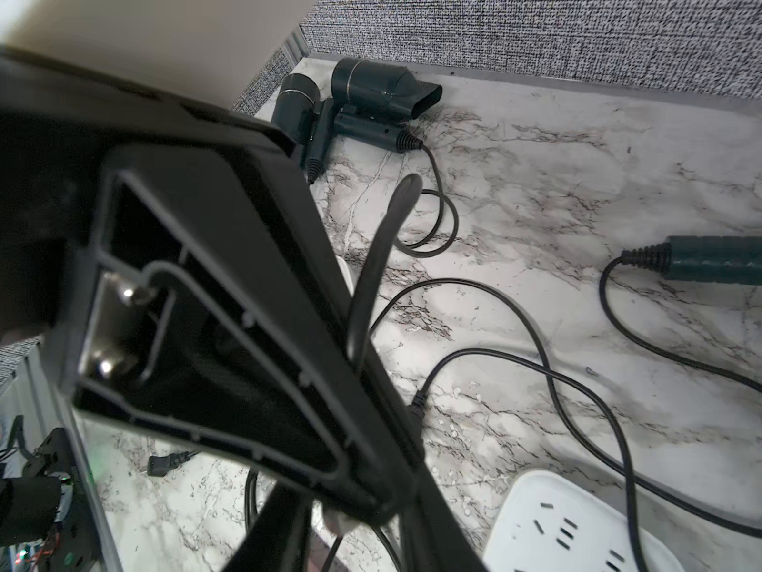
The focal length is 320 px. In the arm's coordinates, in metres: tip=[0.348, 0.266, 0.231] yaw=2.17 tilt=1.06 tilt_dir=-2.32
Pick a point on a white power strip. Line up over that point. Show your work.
White power strip: pixel (557, 529)
Spot straight below the gripper: (449, 480)
Error right in the picture ≈ 0.069 m
Error up in the picture ≈ -0.027 m
Picture right, in the arm's axes = (cos(yaw), sin(yaw)) = (cos(2.17), sin(2.17)) = (-0.564, 0.826)
Picture up, in the arm's axes = (-sin(yaw), cos(yaw)) = (-0.826, -0.564)
Move = error right × picture right + error up × picture up = 0.069 × (-0.564, 0.826) + (-0.027) × (-0.826, -0.564) = (-0.017, 0.072) m
Goal = tip + move = (0.348, 0.266) + (-0.017, 0.072) = (0.331, 0.338) m
Distance to move = √((-0.017)² + 0.072²) = 0.074 m
Already lined up (within 0.02 m)? 0.074 ≥ 0.02, so no
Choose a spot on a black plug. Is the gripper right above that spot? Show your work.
Black plug: pixel (160, 465)
Spot straight below the gripper: (449, 480)
Error right in the picture ≈ -0.319 m
Error up in the picture ≈ 0.011 m
Picture right, in the arm's axes = (cos(yaw), sin(yaw)) = (cos(2.17), sin(2.17)) = (-0.564, 0.826)
Picture up, in the arm's axes = (-sin(yaw), cos(yaw)) = (-0.826, -0.564)
Move = error right × picture right + error up × picture up = -0.319 × (-0.564, 0.826) + 0.011 × (-0.826, -0.564) = (0.171, -0.270) m
Goal = tip + move = (0.348, 0.266) + (0.171, -0.270) = (0.519, -0.004) m
Distance to move = √(0.171² + (-0.270)²) = 0.320 m
Lined up (within 0.02 m)? 0.320 ≥ 0.02, so no
